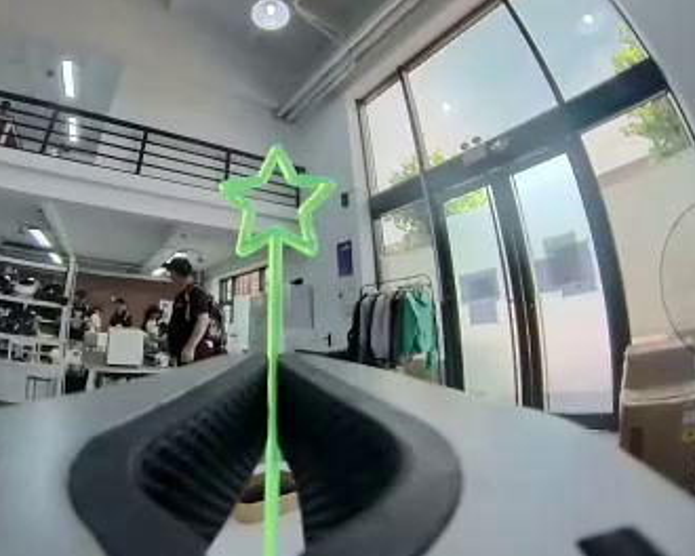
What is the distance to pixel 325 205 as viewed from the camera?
16.374 feet

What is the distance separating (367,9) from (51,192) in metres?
5.27

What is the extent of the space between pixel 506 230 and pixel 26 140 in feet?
19.60

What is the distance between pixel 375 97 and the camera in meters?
4.68

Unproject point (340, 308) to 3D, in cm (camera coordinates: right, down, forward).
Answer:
(-9.8, 43.1, 459.8)

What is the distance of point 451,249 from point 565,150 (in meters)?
1.59

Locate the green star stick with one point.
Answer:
(270, 293)

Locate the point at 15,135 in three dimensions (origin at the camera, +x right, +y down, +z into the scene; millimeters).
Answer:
(-4365, -1659, 2474)

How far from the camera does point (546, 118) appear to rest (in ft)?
9.11

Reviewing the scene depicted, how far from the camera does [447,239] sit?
12.376ft

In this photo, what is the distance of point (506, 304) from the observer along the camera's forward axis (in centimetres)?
324.6

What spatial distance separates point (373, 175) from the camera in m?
4.70

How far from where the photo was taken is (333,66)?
4.38m

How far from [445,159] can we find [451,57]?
4.642 feet

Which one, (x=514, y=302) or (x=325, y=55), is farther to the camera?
(x=325, y=55)

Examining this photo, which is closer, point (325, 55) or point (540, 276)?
point (540, 276)

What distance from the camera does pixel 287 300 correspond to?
5070mm
